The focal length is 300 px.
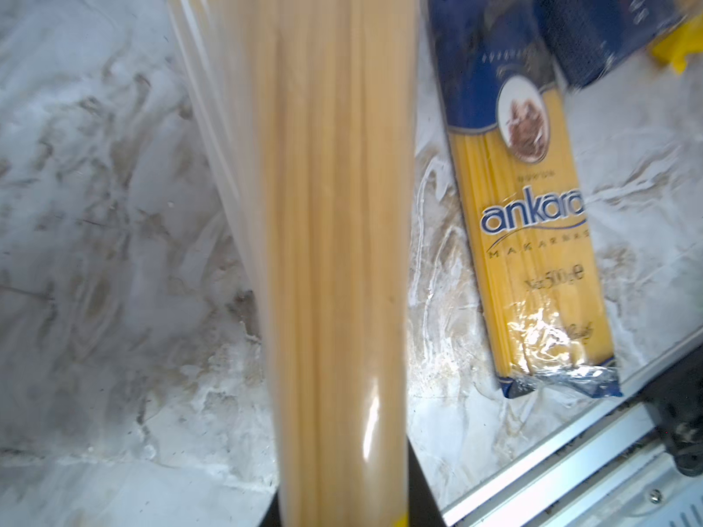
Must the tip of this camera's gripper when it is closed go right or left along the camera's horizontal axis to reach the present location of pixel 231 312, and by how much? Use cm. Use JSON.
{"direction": "left", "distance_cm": 8.2}

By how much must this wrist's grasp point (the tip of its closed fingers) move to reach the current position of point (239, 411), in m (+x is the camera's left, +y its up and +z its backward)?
(0.077, -0.038, -0.105)

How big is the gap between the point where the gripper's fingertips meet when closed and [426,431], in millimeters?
137

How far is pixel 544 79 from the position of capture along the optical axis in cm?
20.7

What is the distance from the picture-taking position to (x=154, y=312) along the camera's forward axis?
0.20 metres

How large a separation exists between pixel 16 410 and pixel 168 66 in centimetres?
22.9

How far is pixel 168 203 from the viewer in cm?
20.4

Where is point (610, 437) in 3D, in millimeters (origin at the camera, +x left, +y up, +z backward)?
(-199, -125, -216)

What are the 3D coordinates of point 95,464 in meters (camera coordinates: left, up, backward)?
(0.163, -0.120, -0.187)

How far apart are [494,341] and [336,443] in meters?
0.18

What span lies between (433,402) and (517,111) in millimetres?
196

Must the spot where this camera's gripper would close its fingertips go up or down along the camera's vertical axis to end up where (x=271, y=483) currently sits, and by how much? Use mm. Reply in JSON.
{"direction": "down", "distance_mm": 84}

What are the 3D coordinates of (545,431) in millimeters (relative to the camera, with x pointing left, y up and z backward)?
(-146, -118, -213)

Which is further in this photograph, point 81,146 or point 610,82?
point 610,82

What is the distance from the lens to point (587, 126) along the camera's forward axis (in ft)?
0.77

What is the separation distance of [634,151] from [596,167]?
0.119ft

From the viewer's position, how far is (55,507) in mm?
184

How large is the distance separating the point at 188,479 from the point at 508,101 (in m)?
0.32

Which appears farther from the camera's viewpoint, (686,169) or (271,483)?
(686,169)

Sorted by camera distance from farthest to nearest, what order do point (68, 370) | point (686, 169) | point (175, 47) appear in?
point (686, 169) > point (175, 47) > point (68, 370)

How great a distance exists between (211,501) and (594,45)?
0.39 m

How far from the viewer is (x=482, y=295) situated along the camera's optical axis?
8.28 inches

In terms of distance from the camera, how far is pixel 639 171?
9.26 inches

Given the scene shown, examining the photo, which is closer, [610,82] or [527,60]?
[527,60]

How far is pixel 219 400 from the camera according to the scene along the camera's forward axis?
7.72 inches

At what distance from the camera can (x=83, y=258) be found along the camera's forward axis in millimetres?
197

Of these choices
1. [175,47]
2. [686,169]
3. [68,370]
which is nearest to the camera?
[68,370]
